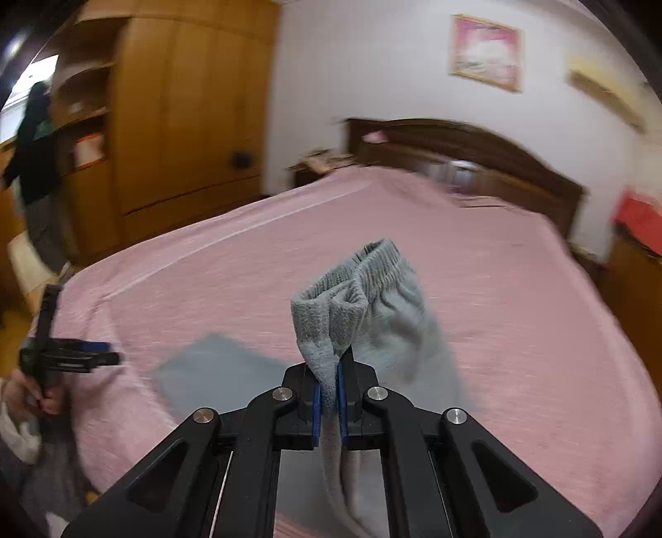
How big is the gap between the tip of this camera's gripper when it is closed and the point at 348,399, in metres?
0.052

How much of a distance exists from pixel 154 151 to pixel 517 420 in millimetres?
2020

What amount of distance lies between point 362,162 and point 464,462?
6.718 ft

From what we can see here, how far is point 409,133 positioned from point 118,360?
203.0 cm

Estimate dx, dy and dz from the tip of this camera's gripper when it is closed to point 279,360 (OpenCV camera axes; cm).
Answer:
(-6.4, 6.7, 17.5)

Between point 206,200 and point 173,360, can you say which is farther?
point 206,200

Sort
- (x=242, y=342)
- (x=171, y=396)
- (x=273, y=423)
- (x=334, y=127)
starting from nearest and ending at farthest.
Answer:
(x=273, y=423), (x=171, y=396), (x=242, y=342), (x=334, y=127)

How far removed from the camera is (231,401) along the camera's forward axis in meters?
0.242

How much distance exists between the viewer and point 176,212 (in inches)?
63.91

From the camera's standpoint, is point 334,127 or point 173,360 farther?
point 334,127

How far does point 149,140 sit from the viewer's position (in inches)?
47.02

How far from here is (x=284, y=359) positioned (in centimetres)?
30.8

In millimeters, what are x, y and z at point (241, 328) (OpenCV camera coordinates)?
(-128, 74, 352)

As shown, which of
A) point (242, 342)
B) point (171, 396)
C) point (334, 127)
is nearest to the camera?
point (171, 396)

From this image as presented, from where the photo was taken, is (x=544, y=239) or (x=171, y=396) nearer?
(x=171, y=396)

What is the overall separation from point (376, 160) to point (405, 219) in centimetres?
114.0

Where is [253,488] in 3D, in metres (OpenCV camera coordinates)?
(-0.017, 0.048, 0.041)

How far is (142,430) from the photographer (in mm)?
181

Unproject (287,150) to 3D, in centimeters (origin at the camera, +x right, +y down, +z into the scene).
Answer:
(-38.9, -116.2, 214.2)

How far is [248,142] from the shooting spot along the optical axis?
6.406 feet

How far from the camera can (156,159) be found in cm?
130.0

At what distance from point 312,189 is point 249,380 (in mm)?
1034

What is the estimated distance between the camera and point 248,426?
0.204 ft

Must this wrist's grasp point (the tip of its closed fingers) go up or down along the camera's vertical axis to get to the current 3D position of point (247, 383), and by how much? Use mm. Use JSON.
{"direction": "down", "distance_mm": 86}

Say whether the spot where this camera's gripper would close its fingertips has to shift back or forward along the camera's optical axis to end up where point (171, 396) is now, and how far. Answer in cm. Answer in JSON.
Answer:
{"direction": "forward", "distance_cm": 10.4}

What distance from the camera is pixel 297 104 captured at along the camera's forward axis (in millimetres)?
1905

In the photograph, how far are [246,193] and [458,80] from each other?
205.2 cm
